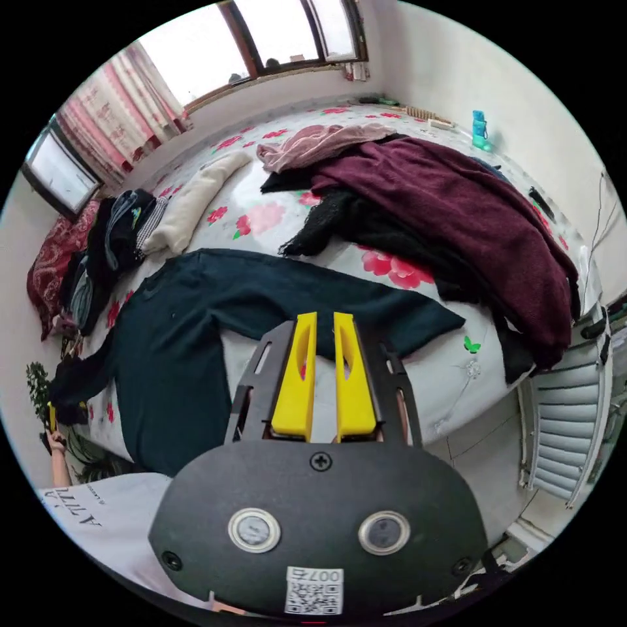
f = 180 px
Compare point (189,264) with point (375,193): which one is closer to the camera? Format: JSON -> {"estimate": "point (375,193)"}
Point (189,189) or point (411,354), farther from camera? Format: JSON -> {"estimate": "point (189,189)"}
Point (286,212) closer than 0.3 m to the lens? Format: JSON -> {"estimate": false}
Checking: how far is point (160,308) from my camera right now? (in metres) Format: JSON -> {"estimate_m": 0.461}
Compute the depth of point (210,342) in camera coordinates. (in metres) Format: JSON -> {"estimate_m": 0.387}
